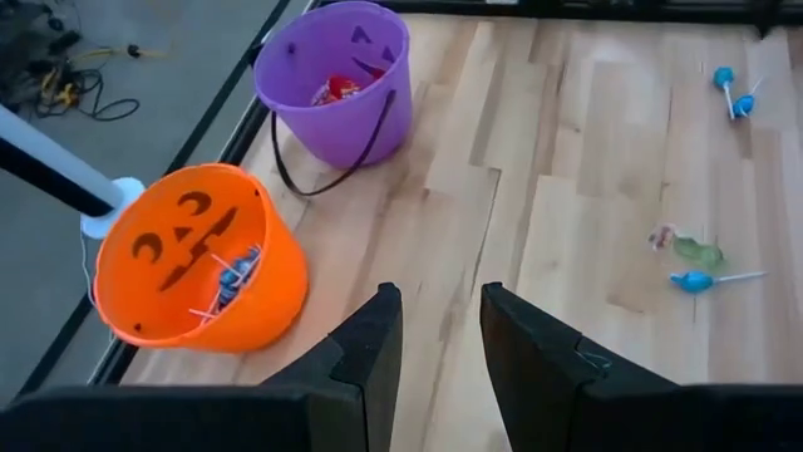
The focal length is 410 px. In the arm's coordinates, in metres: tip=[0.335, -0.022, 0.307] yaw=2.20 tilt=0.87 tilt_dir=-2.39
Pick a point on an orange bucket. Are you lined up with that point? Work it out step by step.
Orange bucket: at (202, 219)
Spot straight below the gripper: (466, 414)
Gap right in the picture ≈ -0.280 m
Gap up in the picture ≈ 0.199 m
Picture right, in the arm's axes = (cos(yaw), sin(yaw)) = (cos(2.20), sin(2.20)) = (-0.589, 0.808)
Picture up, in the arm's axes = (-sin(yaw), cos(yaw)) = (-0.808, -0.589)
Move = gap right · picture right + gap up · picture up = -0.280 · (-0.589, 0.808) + 0.199 · (-0.808, -0.589) = (0.004, -0.343) m
Target = tip + move = (0.335, -0.022) + (0.004, -0.343) = (0.339, -0.365) m
Distance to move = √(0.004² + (-0.343)²) = 0.343 m
Lined up (within 0.02 m)? 0.343 ≥ 0.02, so no
